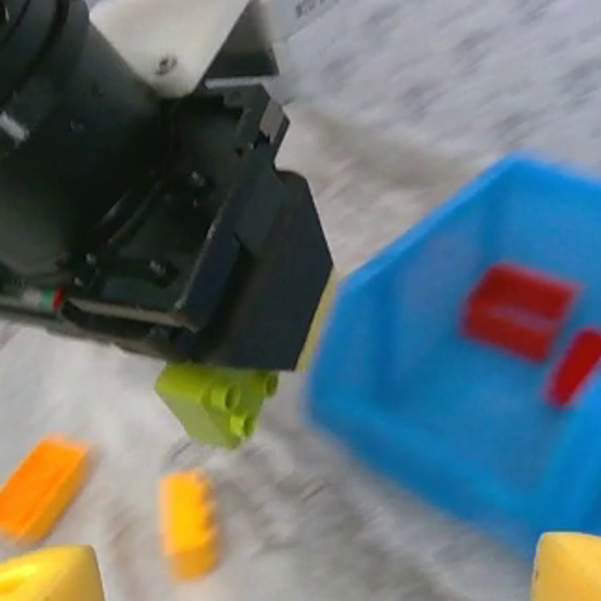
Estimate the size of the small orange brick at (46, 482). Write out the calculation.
Actual size ≈ 6.5 cm
Edge pixels: (4, 535), (78, 444)
Size in the image = √((78 − 4)² + (535 − 444)²) = 117 px
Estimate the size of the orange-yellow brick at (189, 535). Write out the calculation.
Actual size ≈ 5.6 cm
Edge pixels: (186, 471), (192, 577)
Size in the image = √((192 − 186)² + (577 − 471)²) = 106 px
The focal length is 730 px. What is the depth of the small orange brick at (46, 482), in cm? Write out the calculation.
Distance = focal length × actual size / size in the image = 730 × 6.5 / 117 = 40.6 cm
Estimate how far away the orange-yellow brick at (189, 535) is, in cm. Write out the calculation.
Distance = focal length × actual size / size in the image = 730 × 5.6 / 106 = 38.6 cm
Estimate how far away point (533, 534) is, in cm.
35.3
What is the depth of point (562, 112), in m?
0.679
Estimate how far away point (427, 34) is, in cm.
73.8
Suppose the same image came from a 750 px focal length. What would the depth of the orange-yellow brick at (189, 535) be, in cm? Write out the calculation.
Distance = focal length × actual size / size in the image = 750 × 5.6 / 106 = 39.6 cm
